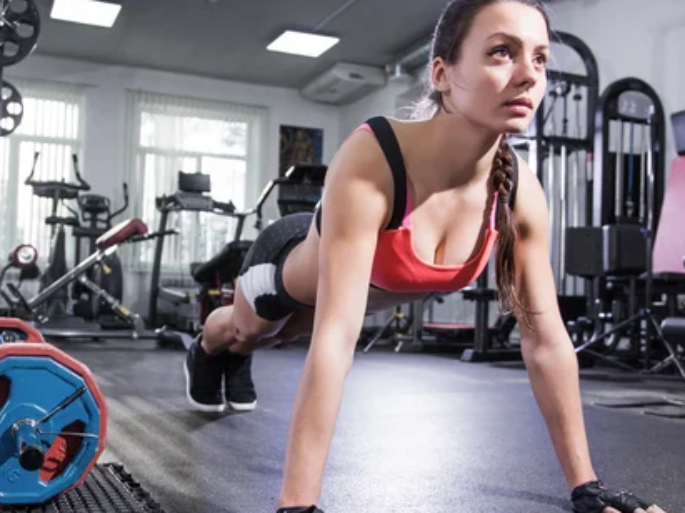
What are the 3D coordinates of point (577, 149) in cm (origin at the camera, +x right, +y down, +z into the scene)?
(162, -74, 528)

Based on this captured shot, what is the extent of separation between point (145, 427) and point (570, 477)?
4.05 ft

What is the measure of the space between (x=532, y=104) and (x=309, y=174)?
5.11 meters

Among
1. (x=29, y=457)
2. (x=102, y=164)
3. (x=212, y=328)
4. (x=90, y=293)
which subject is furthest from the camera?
(x=102, y=164)

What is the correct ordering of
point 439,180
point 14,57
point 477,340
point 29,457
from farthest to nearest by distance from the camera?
point 477,340, point 14,57, point 439,180, point 29,457

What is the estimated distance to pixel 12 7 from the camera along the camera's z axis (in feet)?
10.9

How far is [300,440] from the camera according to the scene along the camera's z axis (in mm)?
1081

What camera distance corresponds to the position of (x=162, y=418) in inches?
89.2

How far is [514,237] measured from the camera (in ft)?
4.45

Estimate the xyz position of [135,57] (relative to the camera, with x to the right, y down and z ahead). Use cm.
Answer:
(-231, -223, 826)

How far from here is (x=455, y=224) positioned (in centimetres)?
135

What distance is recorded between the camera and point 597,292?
4855 millimetres

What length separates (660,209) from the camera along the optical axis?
4.99 m

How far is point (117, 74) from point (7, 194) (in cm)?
187

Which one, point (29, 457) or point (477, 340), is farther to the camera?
point (477, 340)

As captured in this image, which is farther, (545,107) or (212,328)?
(545,107)

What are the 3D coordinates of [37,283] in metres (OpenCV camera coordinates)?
(-3.34, 0.30, 7.97)

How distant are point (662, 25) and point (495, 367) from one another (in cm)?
280

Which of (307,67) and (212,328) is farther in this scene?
(307,67)

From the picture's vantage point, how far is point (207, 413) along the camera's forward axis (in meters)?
2.37

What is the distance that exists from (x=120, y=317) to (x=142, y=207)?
2788 millimetres

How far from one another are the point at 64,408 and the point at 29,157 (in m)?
7.73

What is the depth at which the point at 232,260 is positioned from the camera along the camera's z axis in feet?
19.8
